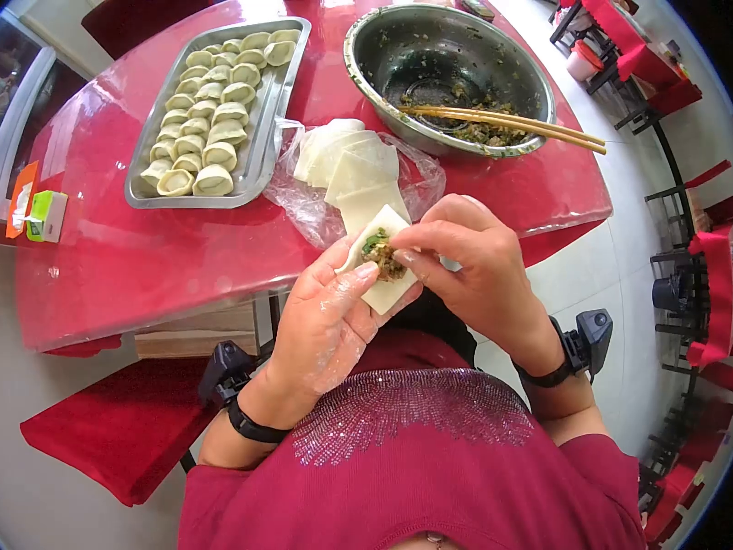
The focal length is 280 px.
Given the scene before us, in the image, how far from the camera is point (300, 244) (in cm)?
28.2

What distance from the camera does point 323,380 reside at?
7.54 inches

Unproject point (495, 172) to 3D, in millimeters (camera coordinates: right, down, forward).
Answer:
(157, -122, 297)

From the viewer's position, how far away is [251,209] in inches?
11.09

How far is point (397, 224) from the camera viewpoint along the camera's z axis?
0.20 meters

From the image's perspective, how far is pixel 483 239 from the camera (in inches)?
5.86

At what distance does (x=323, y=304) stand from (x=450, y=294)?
3.15 inches

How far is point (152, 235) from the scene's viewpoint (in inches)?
10.86

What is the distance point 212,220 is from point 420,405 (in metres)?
0.28

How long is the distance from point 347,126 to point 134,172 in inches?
10.74

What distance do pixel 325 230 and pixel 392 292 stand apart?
0.10 metres

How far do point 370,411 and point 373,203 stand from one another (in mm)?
186

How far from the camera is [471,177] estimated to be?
0.970ft

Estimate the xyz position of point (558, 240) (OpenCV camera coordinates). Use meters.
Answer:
(0.418, -0.077, 0.504)

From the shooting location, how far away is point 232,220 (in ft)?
0.92

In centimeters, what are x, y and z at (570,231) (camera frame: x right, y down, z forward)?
(43.6, -9.4, 47.8)

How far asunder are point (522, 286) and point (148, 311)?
15.24 inches

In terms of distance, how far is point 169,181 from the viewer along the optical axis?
0.837 ft
